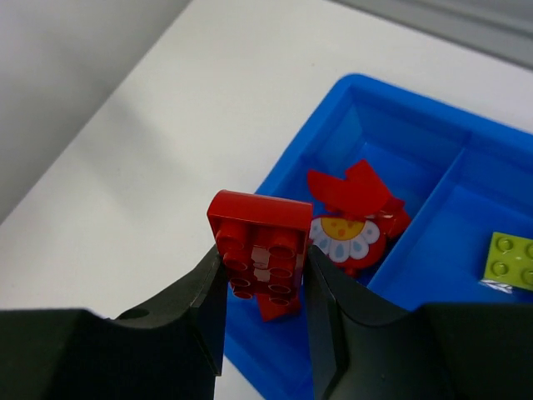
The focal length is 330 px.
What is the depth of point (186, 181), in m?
0.360
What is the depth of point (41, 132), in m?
0.533
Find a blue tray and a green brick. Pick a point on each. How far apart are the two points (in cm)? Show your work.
Blue tray: at (460, 167), depth: about 21.5 cm
Green brick: at (510, 260), depth: about 20.3 cm
Gap in the image plane: about 6.5 cm
Depth gap = 21.5 - 20.3 = 1.2 cm
Total distance = sqrt(gap in the image plane^2 + depth gap^2) = sqrt(6.5^2 + 1.2^2) = 6.6 cm
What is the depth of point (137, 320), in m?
0.066
